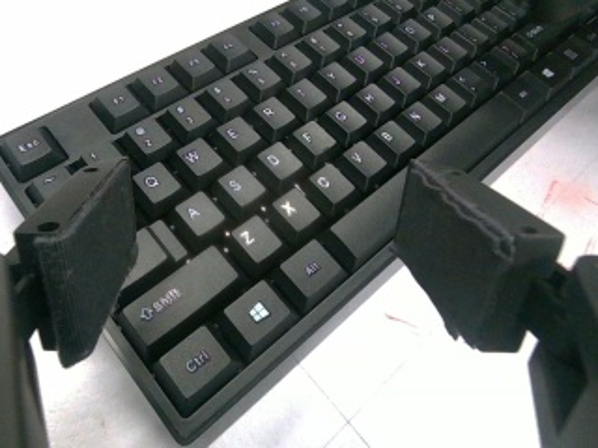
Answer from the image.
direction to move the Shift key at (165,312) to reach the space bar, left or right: right
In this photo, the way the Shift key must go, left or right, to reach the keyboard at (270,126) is right.
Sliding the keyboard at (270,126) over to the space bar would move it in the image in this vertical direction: down.
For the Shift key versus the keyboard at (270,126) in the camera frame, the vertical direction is down.
